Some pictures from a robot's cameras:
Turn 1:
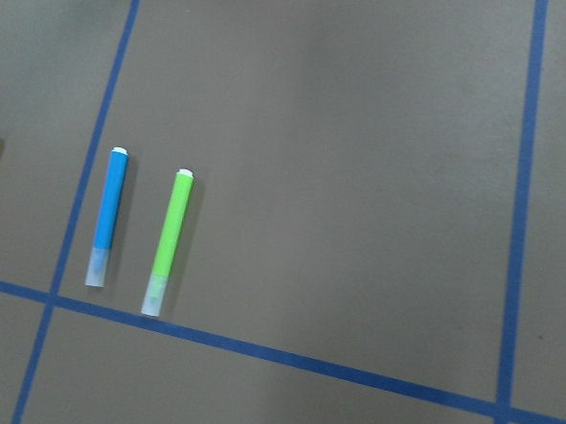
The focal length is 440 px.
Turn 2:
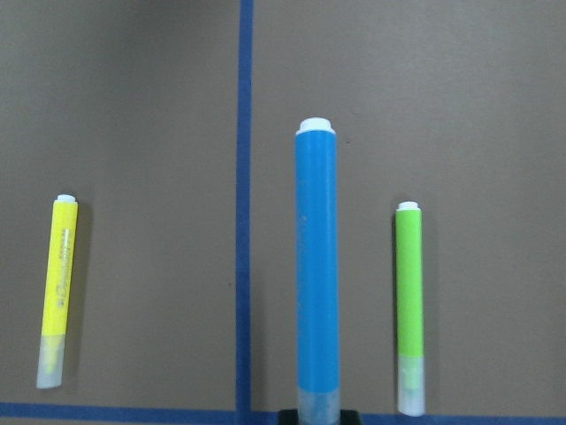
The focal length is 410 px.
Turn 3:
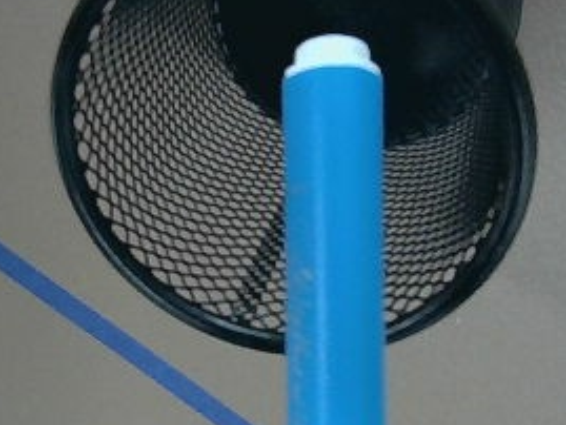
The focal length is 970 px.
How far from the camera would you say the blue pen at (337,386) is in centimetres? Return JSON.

{"answer_cm": 13.7}

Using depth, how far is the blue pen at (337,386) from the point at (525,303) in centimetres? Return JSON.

{"answer_cm": 17.1}

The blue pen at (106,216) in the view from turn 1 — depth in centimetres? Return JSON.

{"answer_cm": 41.4}

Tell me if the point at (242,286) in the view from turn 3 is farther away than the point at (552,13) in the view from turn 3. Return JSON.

{"answer": false}

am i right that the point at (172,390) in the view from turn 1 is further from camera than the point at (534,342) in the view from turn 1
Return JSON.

{"answer": true}

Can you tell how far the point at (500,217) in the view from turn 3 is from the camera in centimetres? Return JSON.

{"answer_cm": 17.6}

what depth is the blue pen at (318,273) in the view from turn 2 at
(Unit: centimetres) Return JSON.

{"answer_cm": 14.1}

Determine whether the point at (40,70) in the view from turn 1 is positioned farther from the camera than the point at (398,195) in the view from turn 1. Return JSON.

{"answer": true}

